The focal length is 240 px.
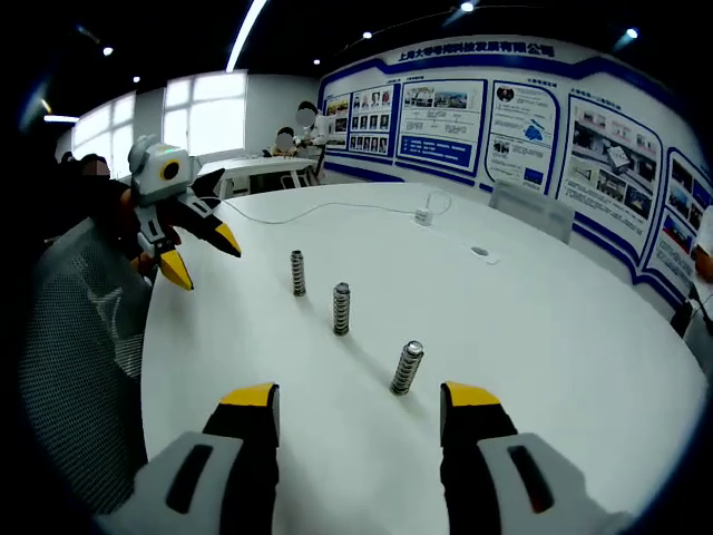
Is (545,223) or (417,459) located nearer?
(417,459)

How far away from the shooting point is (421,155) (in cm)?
243.6

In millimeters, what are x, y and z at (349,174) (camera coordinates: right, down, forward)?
(-192, -1720, 3737)

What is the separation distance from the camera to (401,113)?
241.8cm

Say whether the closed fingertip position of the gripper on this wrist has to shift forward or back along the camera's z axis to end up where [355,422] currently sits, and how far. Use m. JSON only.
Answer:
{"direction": "forward", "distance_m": 0.032}

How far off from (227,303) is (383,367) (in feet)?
0.66

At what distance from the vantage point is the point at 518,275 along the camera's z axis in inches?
15.11

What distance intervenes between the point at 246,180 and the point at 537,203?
4096mm

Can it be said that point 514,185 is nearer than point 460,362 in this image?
No

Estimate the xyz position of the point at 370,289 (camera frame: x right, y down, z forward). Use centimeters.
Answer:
(1.3, 1.8, 31.3)

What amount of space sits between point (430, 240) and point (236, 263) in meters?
0.38

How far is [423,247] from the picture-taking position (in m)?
0.44

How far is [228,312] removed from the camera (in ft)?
0.81

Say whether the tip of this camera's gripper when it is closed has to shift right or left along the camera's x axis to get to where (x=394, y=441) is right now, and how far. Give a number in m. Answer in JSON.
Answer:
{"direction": "right", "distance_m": 0.022}

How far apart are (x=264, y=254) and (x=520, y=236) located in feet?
2.35

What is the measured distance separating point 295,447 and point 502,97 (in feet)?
8.15

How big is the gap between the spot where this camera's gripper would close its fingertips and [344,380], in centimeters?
7.5

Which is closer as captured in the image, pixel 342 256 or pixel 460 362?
pixel 460 362

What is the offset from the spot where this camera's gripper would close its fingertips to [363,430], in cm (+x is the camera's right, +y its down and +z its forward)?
(-0.2, 5.6, 2.6)

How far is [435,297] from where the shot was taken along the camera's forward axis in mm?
310

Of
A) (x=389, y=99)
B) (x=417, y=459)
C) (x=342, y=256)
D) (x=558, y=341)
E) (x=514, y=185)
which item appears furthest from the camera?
(x=389, y=99)

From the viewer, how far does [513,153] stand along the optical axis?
5.069 feet

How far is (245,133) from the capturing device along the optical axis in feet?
11.27

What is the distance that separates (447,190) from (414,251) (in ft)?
7.42

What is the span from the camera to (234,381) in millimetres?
173

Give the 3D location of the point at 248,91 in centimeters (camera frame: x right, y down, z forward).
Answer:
(-206.9, -341.1, 300.0)

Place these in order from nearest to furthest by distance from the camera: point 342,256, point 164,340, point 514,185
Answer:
point 164,340
point 342,256
point 514,185
